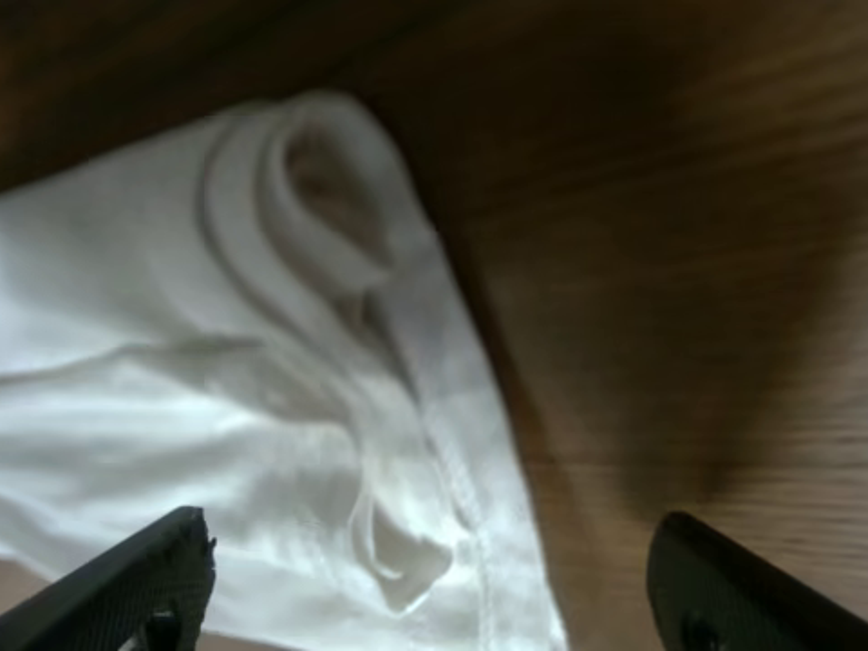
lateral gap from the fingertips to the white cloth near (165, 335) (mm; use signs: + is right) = -57
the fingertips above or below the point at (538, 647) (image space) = above
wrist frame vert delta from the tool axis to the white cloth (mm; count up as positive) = 17
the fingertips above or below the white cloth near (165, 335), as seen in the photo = below
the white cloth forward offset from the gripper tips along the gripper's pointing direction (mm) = 40
